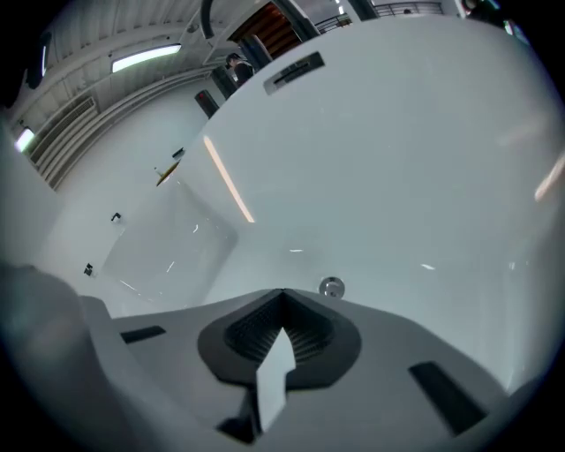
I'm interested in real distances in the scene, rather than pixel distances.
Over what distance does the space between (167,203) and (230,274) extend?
48.2cm

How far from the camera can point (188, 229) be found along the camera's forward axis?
61.3 cm

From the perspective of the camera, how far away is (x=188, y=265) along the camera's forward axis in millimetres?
583

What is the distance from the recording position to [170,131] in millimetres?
1953

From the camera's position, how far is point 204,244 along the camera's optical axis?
0.640 meters

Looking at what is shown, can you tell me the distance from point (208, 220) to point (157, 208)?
274 millimetres

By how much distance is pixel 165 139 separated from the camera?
1916 millimetres

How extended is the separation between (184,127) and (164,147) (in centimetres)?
62.3

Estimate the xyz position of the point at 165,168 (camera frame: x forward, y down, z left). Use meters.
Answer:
(2.044, -1.029, 2.242)

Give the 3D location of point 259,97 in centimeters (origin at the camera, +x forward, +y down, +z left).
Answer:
(19.4, -22.7, 3.9)

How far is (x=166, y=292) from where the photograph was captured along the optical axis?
491 millimetres

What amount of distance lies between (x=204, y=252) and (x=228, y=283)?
22.1cm

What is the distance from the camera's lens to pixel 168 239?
0.552m

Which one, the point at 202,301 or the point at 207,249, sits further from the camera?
the point at 207,249

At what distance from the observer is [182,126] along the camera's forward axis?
2.106 metres
